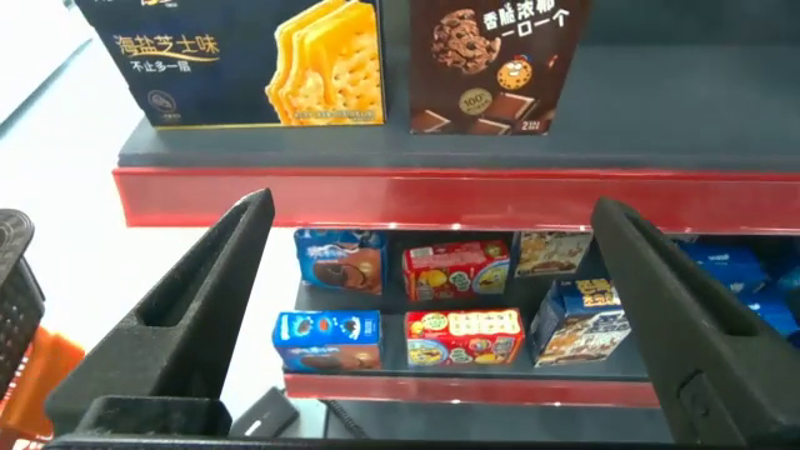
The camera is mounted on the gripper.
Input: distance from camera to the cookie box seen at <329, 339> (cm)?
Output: 50.3
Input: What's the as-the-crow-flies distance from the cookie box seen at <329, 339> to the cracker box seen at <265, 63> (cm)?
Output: 35.2
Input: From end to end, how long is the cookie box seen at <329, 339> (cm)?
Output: 13.2
